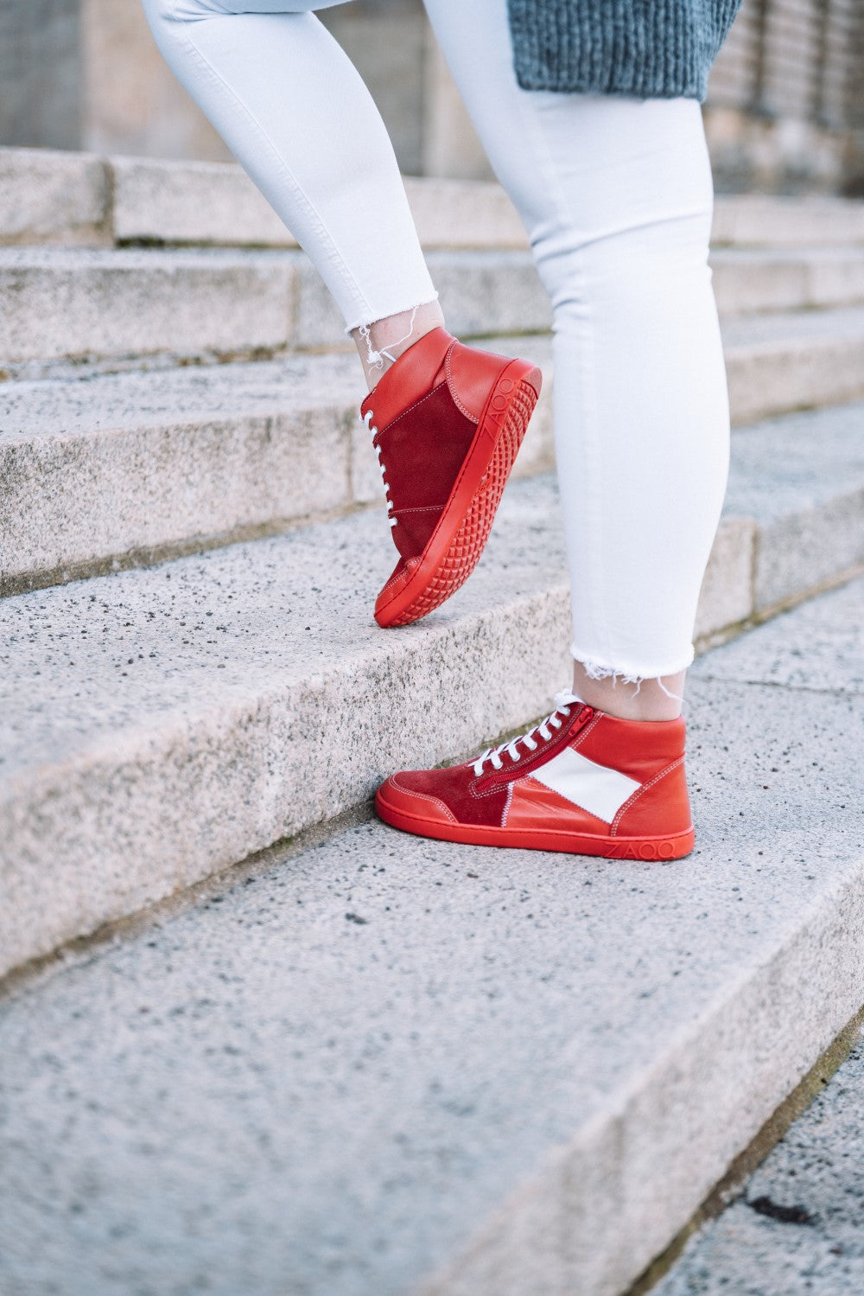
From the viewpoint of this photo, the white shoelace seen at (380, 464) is 5.9 feet away.
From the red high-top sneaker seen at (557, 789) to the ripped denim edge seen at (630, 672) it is 0.4 feet.
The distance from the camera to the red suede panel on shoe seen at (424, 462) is 5.7 feet.
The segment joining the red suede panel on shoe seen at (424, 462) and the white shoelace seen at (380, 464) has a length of 0.2 feet.
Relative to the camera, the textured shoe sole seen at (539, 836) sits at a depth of 5.6 feet.
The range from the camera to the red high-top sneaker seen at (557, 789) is 5.5 feet.
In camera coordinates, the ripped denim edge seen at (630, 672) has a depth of 5.2 feet.
